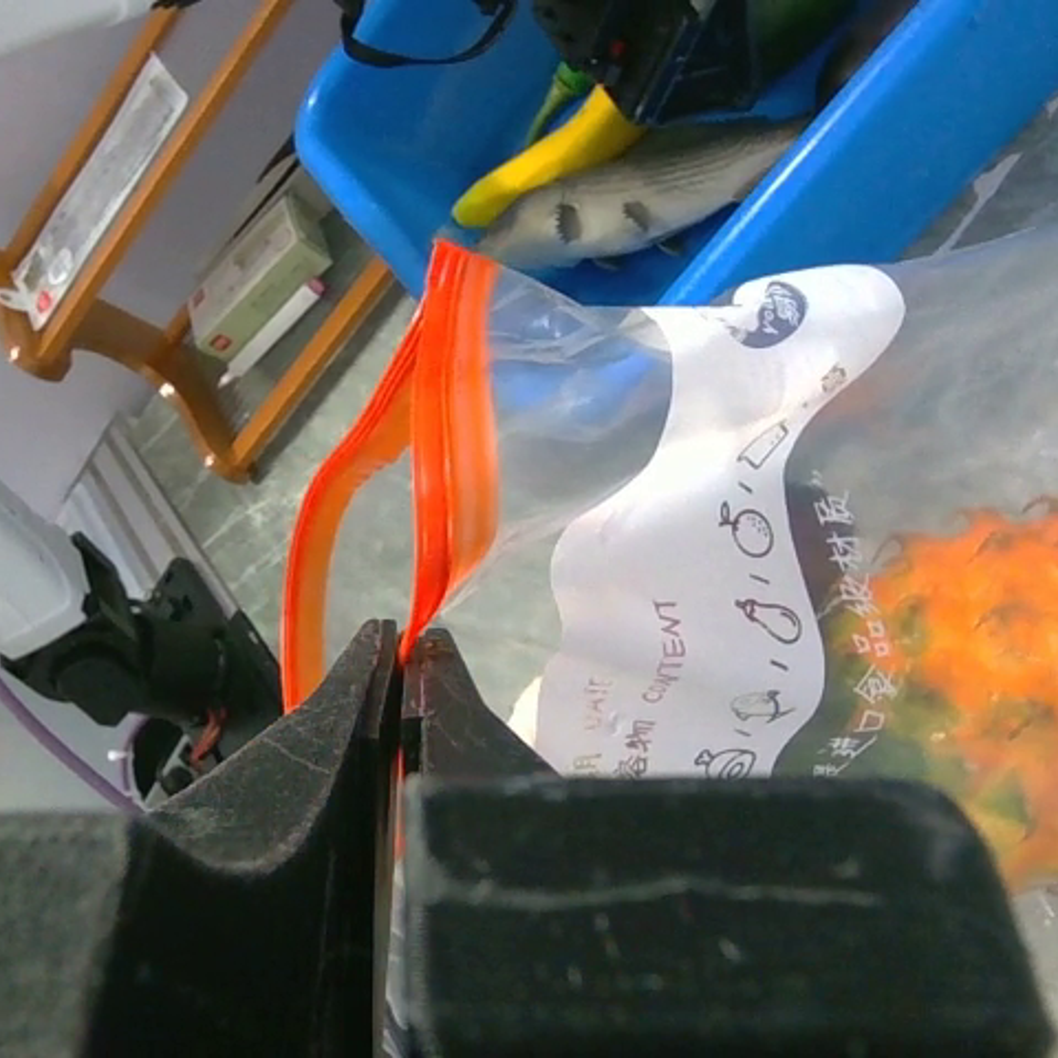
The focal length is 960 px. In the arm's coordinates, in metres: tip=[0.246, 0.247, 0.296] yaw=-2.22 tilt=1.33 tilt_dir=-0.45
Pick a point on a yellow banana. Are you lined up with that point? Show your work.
Yellow banana: pixel (600, 133)
Going straight down, the gripper lands at: (916, 805)
Error right in the image: about -0.085 m
Error up in the image: about 0.345 m
Image right, in the arm's axes = (cos(yaw), sin(yaw)) = (cos(-2.22), sin(-2.22)) = (-0.605, -0.797)
Image up, in the arm's axes = (-sin(yaw), cos(yaw)) = (0.797, -0.605)
Move = error right * image right + error up * image up = -0.085 * (-0.605, -0.797) + 0.345 * (0.797, -0.605) = (0.326, -0.141) m
Target = tip + move = (0.246, 0.247) + (0.326, -0.141) = (0.572, 0.106) m
Length of the move = sqrt(0.326^2 + (-0.141)^2) = 0.355 m
Lined up (within 0.02 m)? 0.355 >= 0.02, so no
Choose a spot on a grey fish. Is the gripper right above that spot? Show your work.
Grey fish: pixel (605, 210)
Going straight down, the gripper lands at: (916, 805)
Error right in the image: about -0.082 m
Error up in the image: about 0.287 m
Image right, in the arm's axes = (cos(yaw), sin(yaw)) = (cos(-2.22), sin(-2.22)) = (-0.605, -0.797)
Image up, in the arm's axes = (-sin(yaw), cos(yaw)) = (0.797, -0.605)
Move = error right * image right + error up * image up = -0.082 * (-0.605, -0.797) + 0.287 * (0.797, -0.605) = (0.278, -0.108) m
Target = tip + move = (0.246, 0.247) + (0.278, -0.108) = (0.524, 0.139) m
Length of the move = sqrt(0.278^2 + (-0.108)^2) = 0.298 m
Lined up (within 0.02 m)? 0.298 >= 0.02, so no
